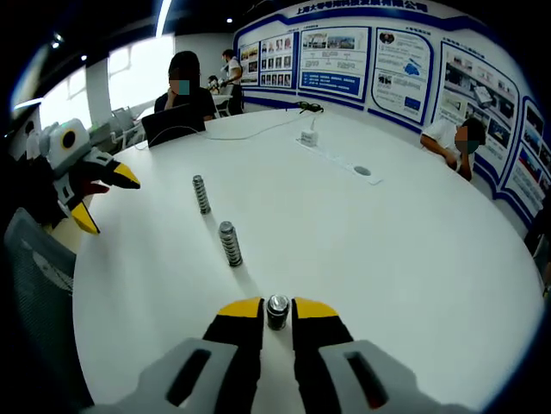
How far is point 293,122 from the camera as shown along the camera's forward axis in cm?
65.2

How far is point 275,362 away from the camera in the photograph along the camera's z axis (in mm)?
113

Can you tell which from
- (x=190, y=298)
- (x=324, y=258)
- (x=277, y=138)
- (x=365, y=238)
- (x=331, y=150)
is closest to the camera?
(x=190, y=298)

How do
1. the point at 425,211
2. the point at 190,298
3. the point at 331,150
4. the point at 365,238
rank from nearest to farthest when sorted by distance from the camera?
the point at 190,298, the point at 365,238, the point at 425,211, the point at 331,150

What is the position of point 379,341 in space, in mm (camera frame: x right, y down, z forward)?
(96, 122, 120)

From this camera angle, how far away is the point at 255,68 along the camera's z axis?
2.840 meters

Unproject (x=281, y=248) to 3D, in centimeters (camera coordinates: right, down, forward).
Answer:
(0.3, 4.1, 20.7)

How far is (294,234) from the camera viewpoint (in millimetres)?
224

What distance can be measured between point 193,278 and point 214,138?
0.462 metres

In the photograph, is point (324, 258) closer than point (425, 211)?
Yes

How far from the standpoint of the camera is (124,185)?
16.0 centimetres

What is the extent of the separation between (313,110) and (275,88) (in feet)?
8.301

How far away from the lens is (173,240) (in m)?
0.207

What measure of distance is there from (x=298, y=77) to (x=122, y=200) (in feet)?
9.589

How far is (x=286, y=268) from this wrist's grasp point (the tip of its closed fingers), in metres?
0.062

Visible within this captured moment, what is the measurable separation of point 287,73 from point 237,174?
117.48 inches

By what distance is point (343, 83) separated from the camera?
1743 mm

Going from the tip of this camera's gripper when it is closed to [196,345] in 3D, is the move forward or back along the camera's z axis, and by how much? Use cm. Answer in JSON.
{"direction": "back", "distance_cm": 7.7}

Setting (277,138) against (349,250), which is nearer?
(349,250)

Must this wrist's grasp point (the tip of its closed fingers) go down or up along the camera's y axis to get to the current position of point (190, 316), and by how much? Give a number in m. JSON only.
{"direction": "down", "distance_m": 0.036}

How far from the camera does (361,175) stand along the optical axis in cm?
34.9

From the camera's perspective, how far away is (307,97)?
2.299 meters

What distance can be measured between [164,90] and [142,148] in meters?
4.104

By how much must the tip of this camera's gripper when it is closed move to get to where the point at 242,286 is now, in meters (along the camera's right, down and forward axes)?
(-0.040, 0.011, 0.043)

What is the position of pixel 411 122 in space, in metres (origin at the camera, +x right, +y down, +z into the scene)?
(1.394, -0.942, 1.331)

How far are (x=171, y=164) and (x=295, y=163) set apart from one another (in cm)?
29.6
